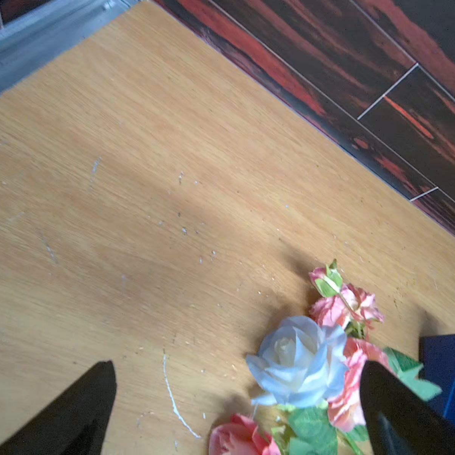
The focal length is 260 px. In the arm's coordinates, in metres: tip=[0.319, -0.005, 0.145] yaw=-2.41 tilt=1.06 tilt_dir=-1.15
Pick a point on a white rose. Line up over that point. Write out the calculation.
White rose: at (298, 368)
Going straight down, the gripper lands at: (148, 379)
Offset right in the image ≈ 0.107 m
Offset up in the image ≈ 0.007 m
Image right, in the arm's axes = (cos(yaw), sin(yaw)) = (cos(-2.41), sin(-2.41)) = (-0.744, -0.668)
Image up, in the arm's axes = (-sin(yaw), cos(yaw)) = (0.668, -0.744)
Move = offset right · image right + offset up · image up = 0.107 · (-0.744, -0.668) + 0.007 · (0.668, -0.744) = (-0.075, -0.077) m
Target = tip + move = (0.319, -0.005) + (-0.075, -0.077) = (0.244, -0.082) m
Distance to move = √((-0.075)² + (-0.077)²) = 0.107 m
Lined up to begin with (within 0.02 m)? 0.107 ≥ 0.02, so no
